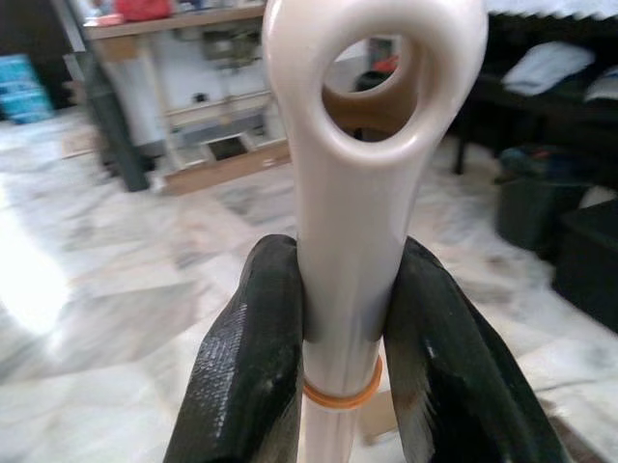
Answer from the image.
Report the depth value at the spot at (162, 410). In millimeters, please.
Around 918 mm
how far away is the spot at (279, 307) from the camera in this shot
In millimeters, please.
Around 68 mm
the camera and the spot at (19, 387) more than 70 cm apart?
Yes
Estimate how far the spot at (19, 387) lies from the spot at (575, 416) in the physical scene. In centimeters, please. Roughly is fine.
Around 132 cm
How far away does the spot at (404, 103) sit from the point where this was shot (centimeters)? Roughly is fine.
Around 7 cm
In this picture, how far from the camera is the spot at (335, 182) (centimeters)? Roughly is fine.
Around 6 cm
